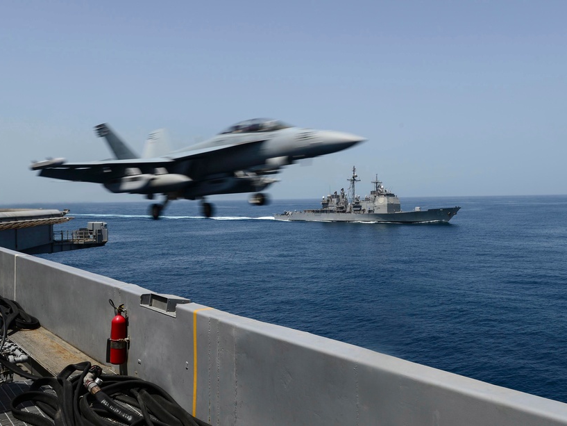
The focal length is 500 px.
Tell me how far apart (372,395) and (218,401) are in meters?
3.31

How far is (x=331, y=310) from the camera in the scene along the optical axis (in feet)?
165

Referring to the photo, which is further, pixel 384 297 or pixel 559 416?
pixel 384 297

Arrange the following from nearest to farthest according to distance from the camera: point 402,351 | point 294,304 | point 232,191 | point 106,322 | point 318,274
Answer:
point 106,322
point 232,191
point 402,351
point 294,304
point 318,274

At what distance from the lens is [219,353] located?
8409 mm

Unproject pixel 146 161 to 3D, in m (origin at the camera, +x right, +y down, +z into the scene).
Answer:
(-3.82, -1.43, 14.06)

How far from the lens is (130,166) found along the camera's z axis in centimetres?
1460

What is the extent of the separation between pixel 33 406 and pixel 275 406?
5.12 m

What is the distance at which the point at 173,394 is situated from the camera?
31.2 ft

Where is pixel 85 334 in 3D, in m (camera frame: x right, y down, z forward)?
(-4.88, 2.99, 12.50)

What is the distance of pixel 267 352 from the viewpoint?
750 cm

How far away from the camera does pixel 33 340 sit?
13.5m

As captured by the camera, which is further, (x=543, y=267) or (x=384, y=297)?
(x=543, y=267)

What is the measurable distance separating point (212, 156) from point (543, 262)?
2955 inches

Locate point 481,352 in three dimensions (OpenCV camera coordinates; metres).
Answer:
(15.38, 10.81, 37.90)

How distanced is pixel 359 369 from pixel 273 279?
202ft

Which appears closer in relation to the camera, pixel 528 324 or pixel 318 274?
pixel 528 324

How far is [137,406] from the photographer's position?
353 inches

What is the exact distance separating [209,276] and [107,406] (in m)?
62.8

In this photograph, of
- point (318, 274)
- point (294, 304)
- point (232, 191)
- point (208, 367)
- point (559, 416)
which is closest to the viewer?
point (559, 416)

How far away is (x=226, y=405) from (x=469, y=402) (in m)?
4.46

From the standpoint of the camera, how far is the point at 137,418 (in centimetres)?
842

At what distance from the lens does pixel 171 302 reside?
9.71 metres
